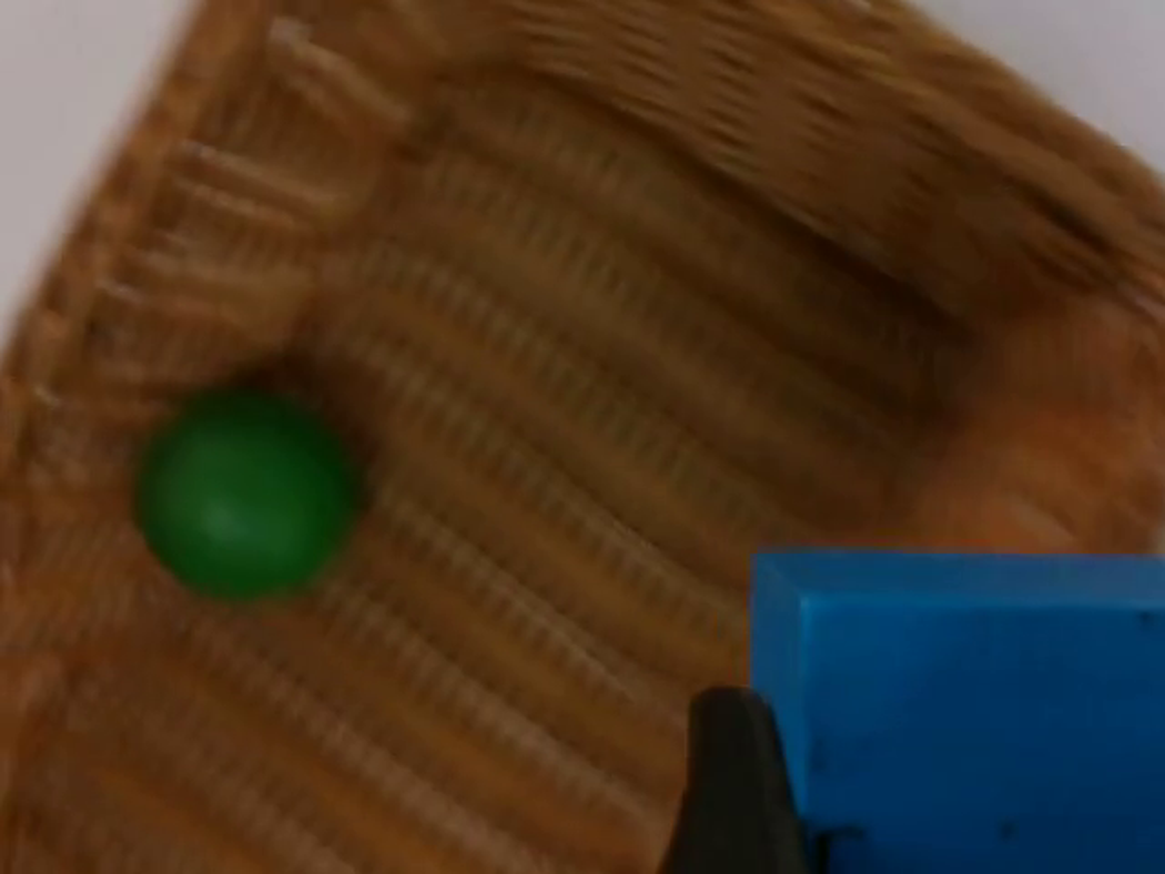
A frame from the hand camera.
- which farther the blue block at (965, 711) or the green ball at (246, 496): the green ball
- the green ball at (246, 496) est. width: 4.1 centimetres
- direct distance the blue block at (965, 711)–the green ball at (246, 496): 15.0 centimetres
